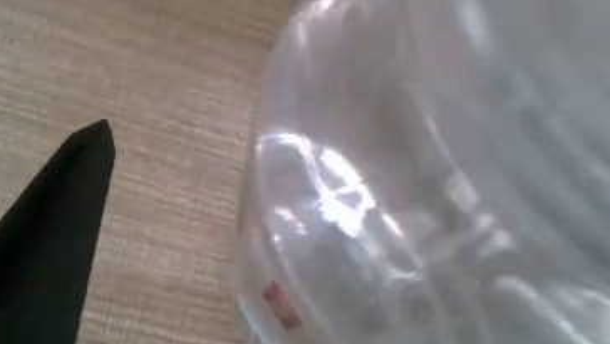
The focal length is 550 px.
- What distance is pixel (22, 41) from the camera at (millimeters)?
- 208 millimeters
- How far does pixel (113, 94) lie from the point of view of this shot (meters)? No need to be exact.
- 0.21 meters
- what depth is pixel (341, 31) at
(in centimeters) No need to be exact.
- 23 centimeters
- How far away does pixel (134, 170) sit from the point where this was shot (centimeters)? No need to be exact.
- 21 centimeters
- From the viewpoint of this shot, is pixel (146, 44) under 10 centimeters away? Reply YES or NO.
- NO
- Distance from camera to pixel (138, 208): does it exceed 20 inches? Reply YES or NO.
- NO
